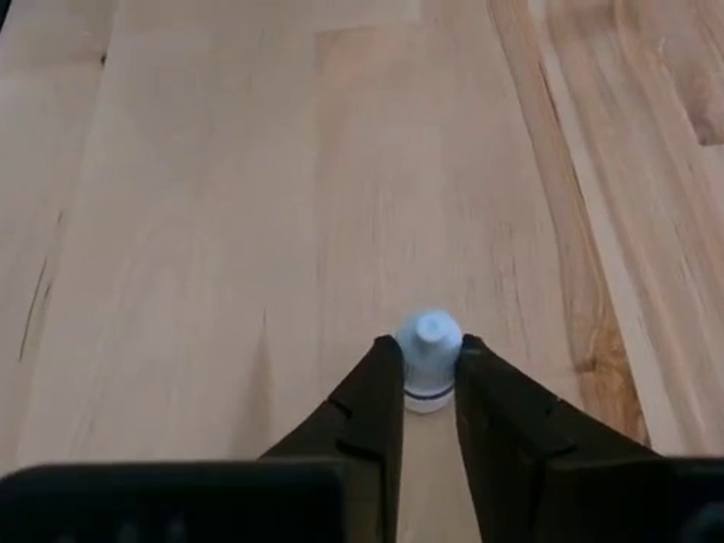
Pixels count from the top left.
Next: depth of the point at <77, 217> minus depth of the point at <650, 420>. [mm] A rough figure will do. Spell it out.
fifty millimetres

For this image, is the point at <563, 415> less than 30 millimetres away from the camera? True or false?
false

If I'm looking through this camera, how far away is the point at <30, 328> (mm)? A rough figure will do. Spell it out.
one hundred sixty-one millimetres

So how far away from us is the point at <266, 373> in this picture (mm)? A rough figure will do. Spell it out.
one hundred forty-five millimetres

